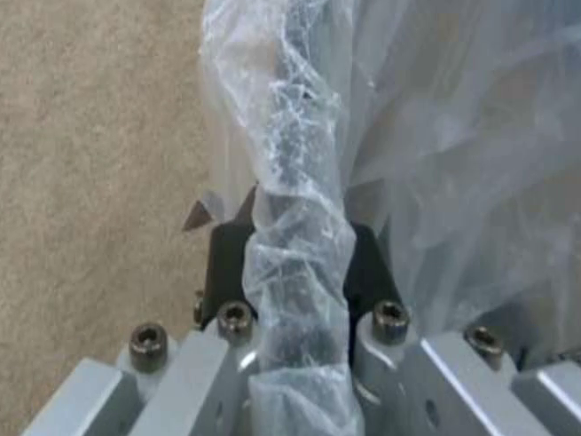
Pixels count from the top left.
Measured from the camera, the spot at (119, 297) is 0.33 meters away.
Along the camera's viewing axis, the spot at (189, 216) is 0.35 meters out.
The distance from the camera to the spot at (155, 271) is 0.34 meters.
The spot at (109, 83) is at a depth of 0.38 meters.
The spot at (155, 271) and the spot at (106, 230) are 0.05 meters apart.
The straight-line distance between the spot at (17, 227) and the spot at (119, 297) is 0.10 meters.
